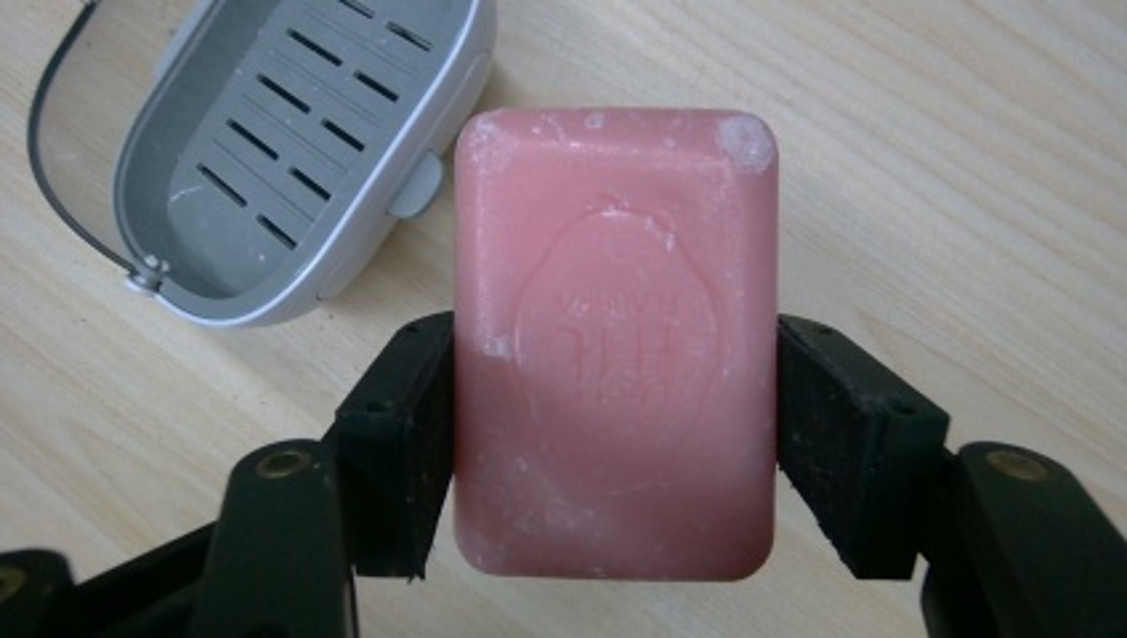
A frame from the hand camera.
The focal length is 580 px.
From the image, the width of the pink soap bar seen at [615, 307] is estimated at 49 mm.
